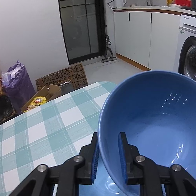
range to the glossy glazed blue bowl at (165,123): 170 mm
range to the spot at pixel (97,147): 98 mm
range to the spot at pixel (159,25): 982 mm
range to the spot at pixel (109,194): 204 mm
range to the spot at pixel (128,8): 1248 mm
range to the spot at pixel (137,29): 1302 mm
